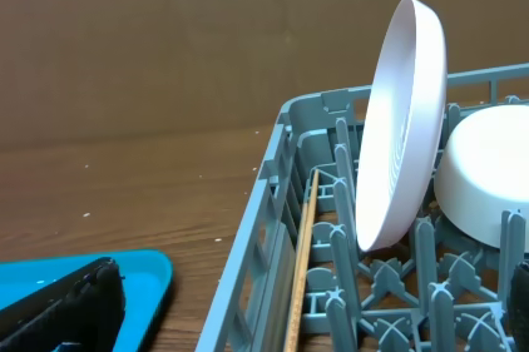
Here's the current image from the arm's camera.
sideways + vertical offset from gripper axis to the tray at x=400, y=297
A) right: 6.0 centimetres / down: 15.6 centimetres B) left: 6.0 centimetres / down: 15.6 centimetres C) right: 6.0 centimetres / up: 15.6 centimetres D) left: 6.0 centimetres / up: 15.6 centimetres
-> A
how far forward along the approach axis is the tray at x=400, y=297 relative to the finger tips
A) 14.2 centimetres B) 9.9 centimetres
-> A
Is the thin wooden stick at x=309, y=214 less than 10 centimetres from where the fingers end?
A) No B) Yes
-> A
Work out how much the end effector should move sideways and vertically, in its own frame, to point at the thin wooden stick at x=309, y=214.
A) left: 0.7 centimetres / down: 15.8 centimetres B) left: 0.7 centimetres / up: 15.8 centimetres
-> A
